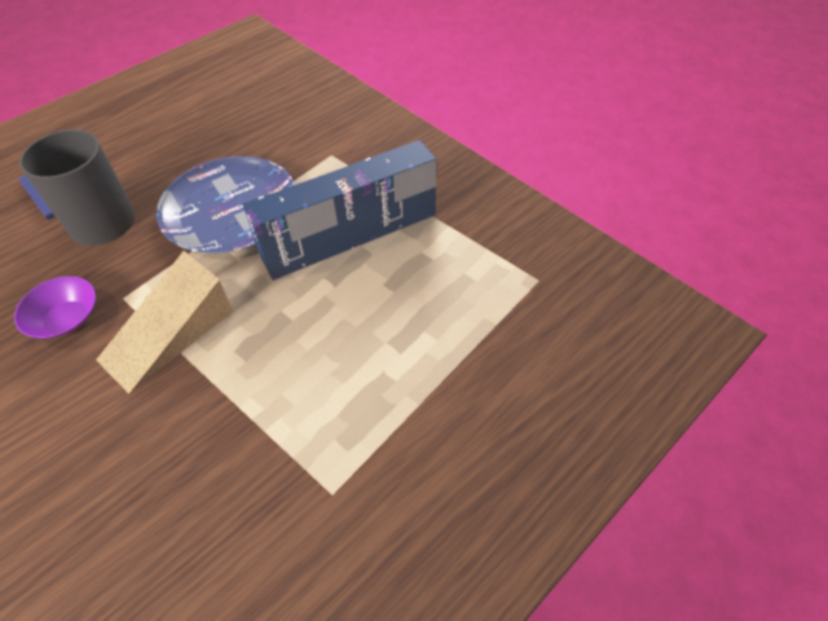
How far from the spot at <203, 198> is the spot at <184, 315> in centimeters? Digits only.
23.9
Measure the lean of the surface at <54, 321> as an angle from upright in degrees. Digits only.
90
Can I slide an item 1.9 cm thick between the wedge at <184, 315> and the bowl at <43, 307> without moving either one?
yes
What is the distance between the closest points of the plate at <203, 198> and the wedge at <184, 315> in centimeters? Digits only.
3.9
